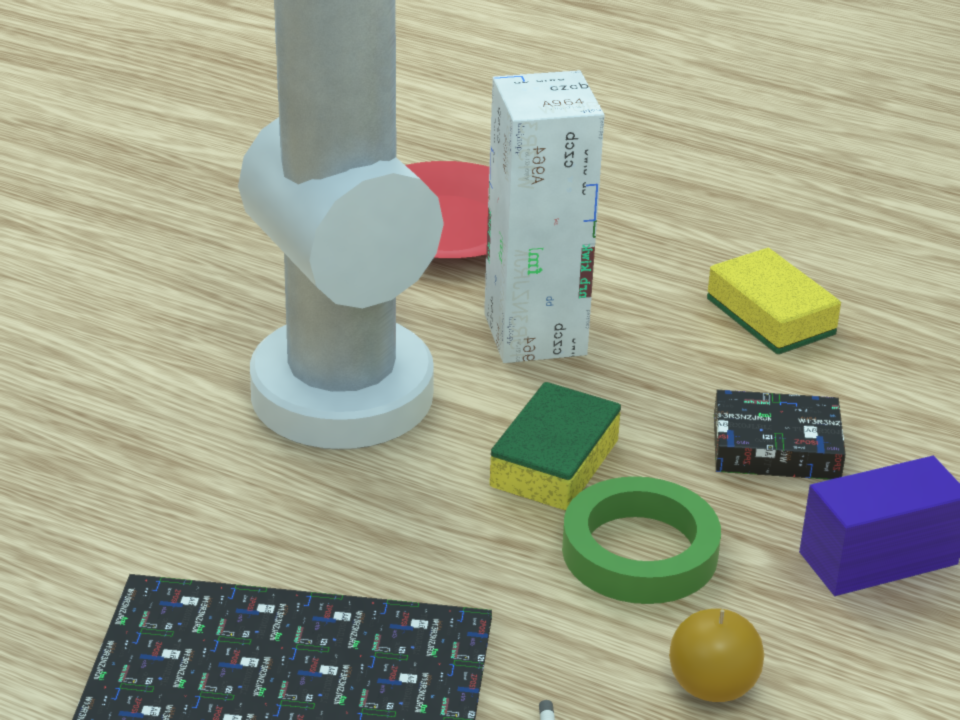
What distance separates the box at (542, 214) from the camera?
1.52 m
What distance separates the block at (882, 525) from the camera?
1.35 m
What distance separates the sponge at (555, 445) from the camera?
1.45 m
What distance separates the surface at (567, 556) from the camera?
1.39 m
What distance separates the surface at (491, 505) from the camera?
1.44 m
What distance separates the surface at (947, 16) from the camera?
2.14 m
How far into the scene is the surface at (576, 585), counting from the camera?
1.37 m
I need to know which of the surface at (797, 3) and the surface at (269, 187) is farther from the camera.
the surface at (797, 3)
